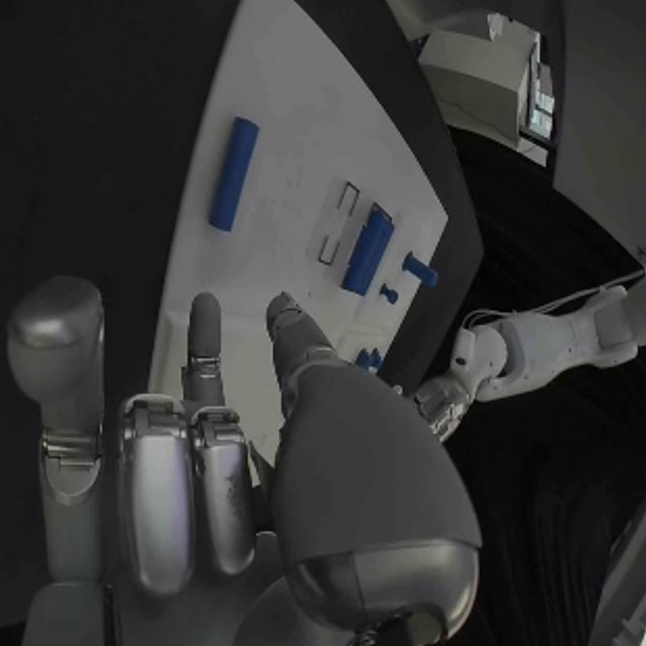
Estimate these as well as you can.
Depth to point x=98, y=221, please. Answer in a sentence.
It's about 0.110 m away.
From the camera, how far is point x=57, y=159? Tell me briefly.
Estimated at 0.083 m.
Tell me the distance from the camera to point x=253, y=338. Tell me briefly.
Roughly 0.206 m from the viewpoint.
Does point x=280, y=221 fall at a range of less than 0.088 m from the camera?
No
depth check: point x=136, y=203 vs point x=290, y=242, which is farther
Answer in a sentence.
Point x=290, y=242 is deeper.
